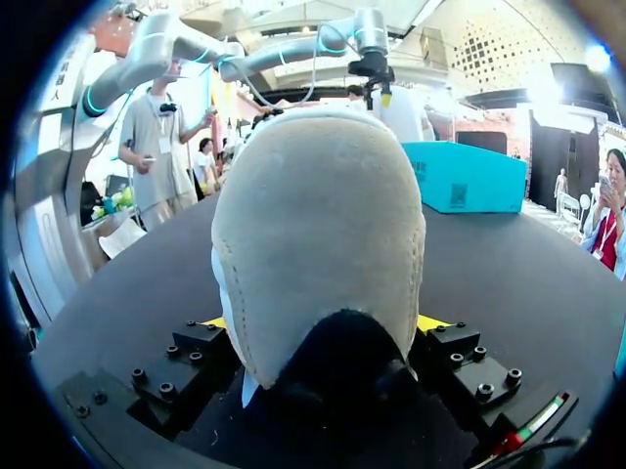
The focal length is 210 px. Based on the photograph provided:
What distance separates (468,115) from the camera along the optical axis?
413.4cm

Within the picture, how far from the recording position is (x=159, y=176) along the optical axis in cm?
76.7

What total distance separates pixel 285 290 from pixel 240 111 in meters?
5.68

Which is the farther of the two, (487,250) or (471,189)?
(471,189)

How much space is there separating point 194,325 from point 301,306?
5.9 centimetres

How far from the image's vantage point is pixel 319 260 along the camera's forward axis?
0.05 m

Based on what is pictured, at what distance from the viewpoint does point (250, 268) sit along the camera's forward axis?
0.169 ft

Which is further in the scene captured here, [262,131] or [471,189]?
[471,189]

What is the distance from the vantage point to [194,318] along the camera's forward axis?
0.14 meters

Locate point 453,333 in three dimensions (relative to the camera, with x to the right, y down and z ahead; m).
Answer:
(0.051, 0.038, 0.065)

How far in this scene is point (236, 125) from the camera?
4.05m

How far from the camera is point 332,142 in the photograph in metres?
0.05

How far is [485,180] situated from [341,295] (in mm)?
450

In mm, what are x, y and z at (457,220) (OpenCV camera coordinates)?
(234, -36, 317)

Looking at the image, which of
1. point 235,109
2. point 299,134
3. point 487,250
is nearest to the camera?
point 299,134

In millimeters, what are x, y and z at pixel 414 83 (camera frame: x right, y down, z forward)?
(2407, -4346, 4087)

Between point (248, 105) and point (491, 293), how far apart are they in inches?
246.99

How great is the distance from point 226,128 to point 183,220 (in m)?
4.59

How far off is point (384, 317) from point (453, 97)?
6.80 m

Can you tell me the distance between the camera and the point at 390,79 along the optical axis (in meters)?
0.44

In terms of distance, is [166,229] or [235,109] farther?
[235,109]

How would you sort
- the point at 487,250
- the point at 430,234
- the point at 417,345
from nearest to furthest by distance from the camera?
the point at 417,345
the point at 487,250
the point at 430,234

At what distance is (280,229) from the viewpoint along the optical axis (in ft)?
0.17
